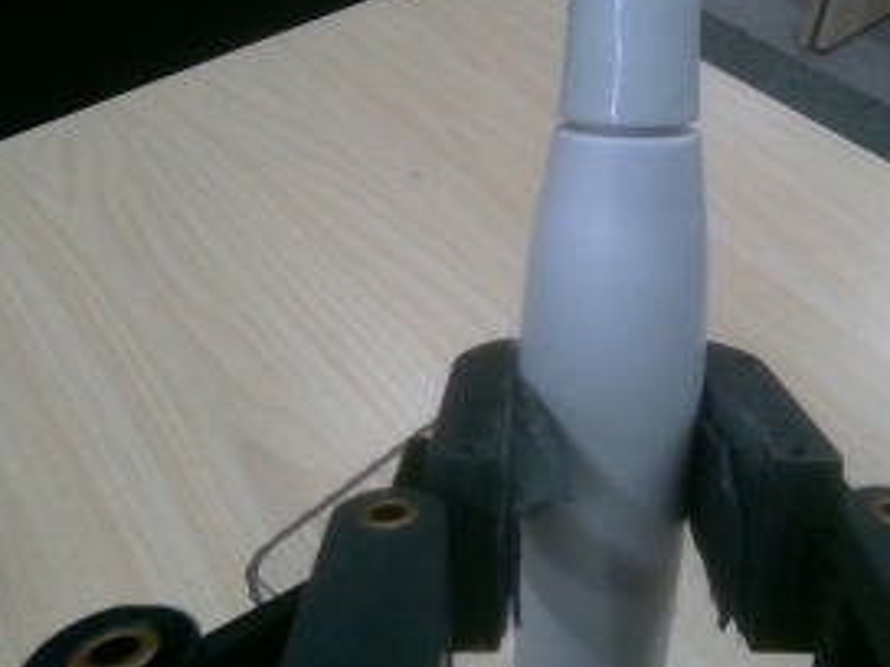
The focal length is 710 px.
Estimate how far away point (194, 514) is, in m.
0.270
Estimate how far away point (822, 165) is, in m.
0.394
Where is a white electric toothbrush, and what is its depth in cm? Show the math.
Pixel: (610, 358)
Edges: (521, 348), (704, 351)
Span in pixels = sqrt((704 - 521)^2 + (351 - 348)^2) = 183 px
Actual span: about 2.3 cm
Depth = focal length * actual span / span in pixels = 710 * 2.3 / 183 = 8.9 cm
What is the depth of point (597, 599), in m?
0.097
